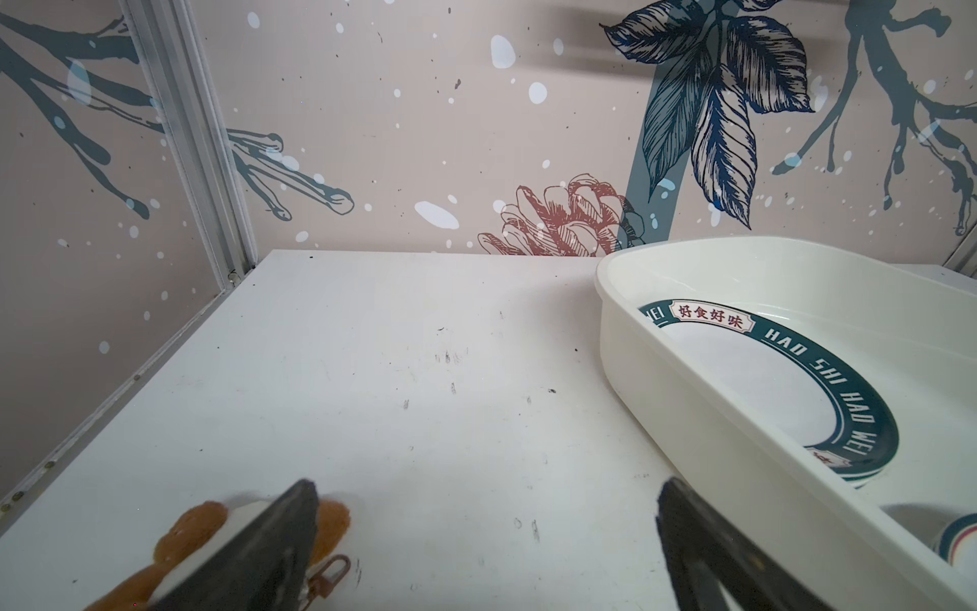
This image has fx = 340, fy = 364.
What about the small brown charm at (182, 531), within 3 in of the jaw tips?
no

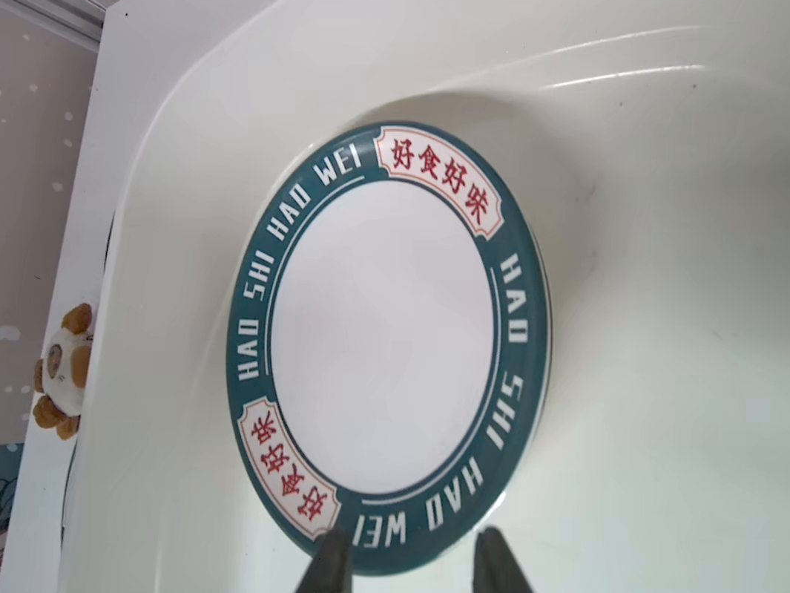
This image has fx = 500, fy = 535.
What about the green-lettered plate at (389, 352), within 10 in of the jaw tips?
yes

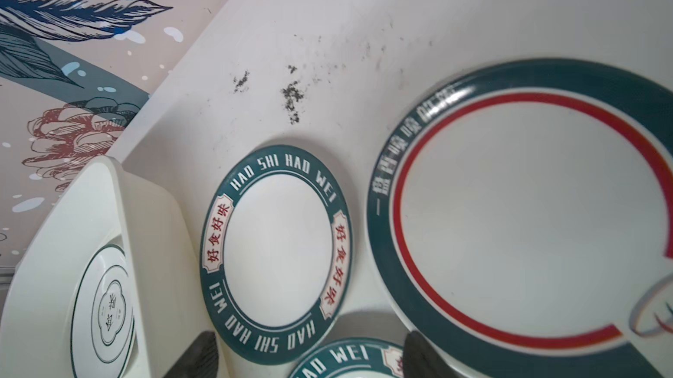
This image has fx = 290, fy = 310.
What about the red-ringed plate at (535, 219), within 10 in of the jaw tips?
yes

